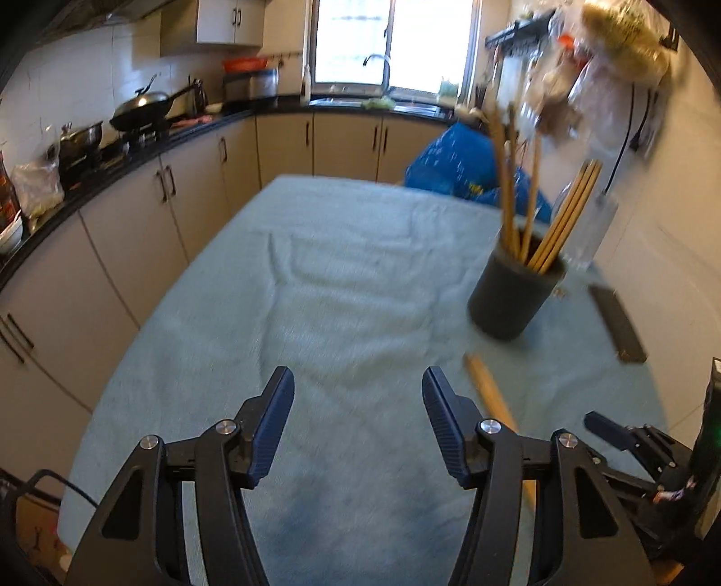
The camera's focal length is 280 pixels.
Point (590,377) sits 9.3in from the camera.
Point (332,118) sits 47.5in from the camera.
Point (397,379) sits 9.2in from the camera.
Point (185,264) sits 41.1in from the camera.
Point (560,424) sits 7.9in from the camera.
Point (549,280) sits 8.1in from the camera.
